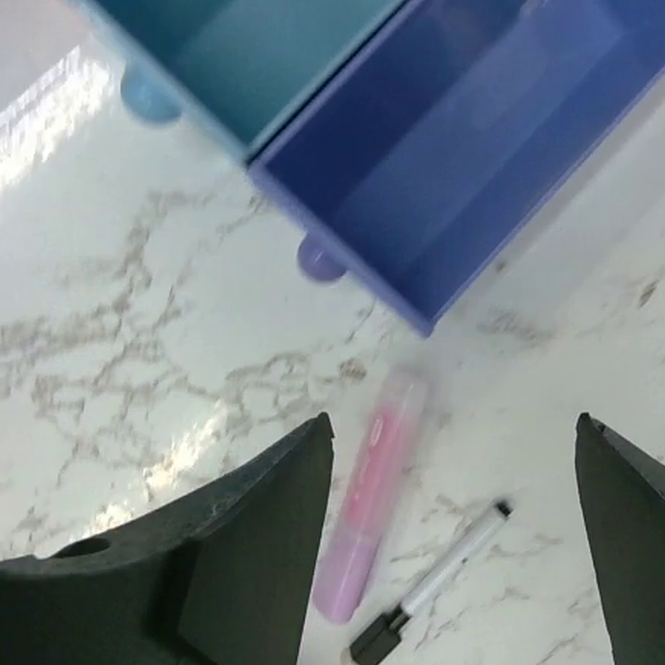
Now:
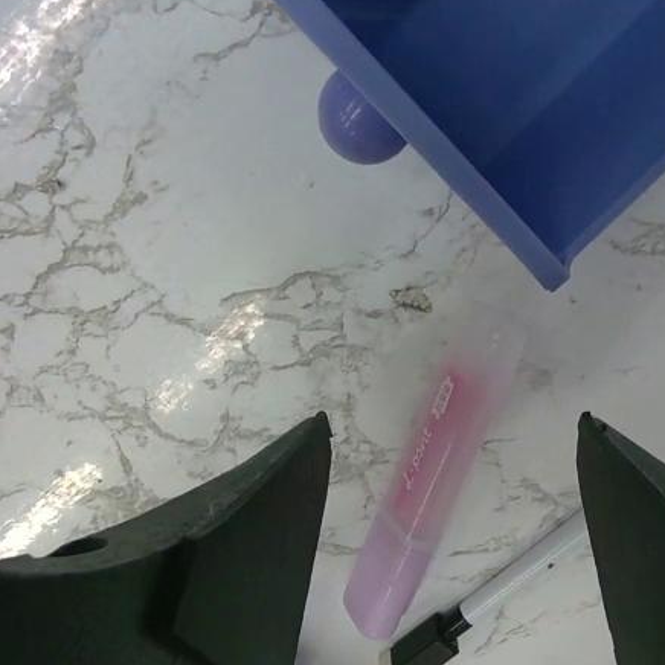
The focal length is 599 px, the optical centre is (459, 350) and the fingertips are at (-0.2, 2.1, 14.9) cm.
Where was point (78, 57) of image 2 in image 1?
[146, 231]
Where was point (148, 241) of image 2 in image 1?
[180, 339]
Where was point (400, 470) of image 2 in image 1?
[350, 490]
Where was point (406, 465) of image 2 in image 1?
[354, 485]
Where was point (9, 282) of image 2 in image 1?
[86, 371]
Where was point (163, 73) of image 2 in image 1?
[197, 239]
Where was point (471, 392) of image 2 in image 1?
[396, 426]
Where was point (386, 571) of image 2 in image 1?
[344, 565]
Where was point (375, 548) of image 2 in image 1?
[336, 552]
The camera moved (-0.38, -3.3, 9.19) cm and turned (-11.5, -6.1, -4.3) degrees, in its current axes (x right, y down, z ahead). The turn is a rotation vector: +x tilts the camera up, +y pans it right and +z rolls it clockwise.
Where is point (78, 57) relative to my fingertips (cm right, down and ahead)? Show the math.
In image 1: (146, 231)
Lens distortion: small
Without the rotation = (146, 231) rotated by (11.5, 6.1, 4.3) degrees = (220, 87)
Shift in x = 220 - 78 = 142 px
Pixels from centre = 220 - 459 = -239 px
Depth = (focal length × move right - pixels from centre × move ahead) / shift = (599 × (-0.38) - (-239) × 9.19) / 142 = (-227.62 - (-2196.41)) / 142 = 1968.79 / 142 = 13.9 cm
Right of the camera ≈ -9.0 cm
Down from the camera ≈ -6.9 cm
From the fingertips = (right, down, depth) - fingertips = (-9.0, -6.9, 13.9) - (-0.2, 2.1, 14.9) = (-8.8, -9.0, -1.0) cm
Between the fingers? no
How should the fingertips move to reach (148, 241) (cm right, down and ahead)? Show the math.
In image 1: (180, 339)
Lens distortion: small
Without the rotation = (180, 339) rotated by (11.5, 6.1, 4.3) degrees = (254, 201)
Shift in x = 254 - 148 = 106 px
Pixels from centre = 254 - 459 = -205 px
Depth = (focal length × move right - pixels from centre × move ahead) / shift = (599 × (-0.38) - (-205) × 9.19) / 106 = (-227.62 - (-1883.95)) / 106 = 1656.33 / 106 = 15.6 cm
Right of the camera = (x - centre x) × depth / focal length = (148 - 459) × 15.6 / 599 = -8.1 cm
Down from the camera = (y - centre y) × depth / focal length = (241 - 350) × 15.6 / 599 = -2.8 cm
From the fingertips = (right, down, depth) - fingertips = (-8.1, -2.8, 15.6) - (-0.2, 2.1, 14.9) = (-7.9, -4.9, 0.7) cm
Between the fingers? no
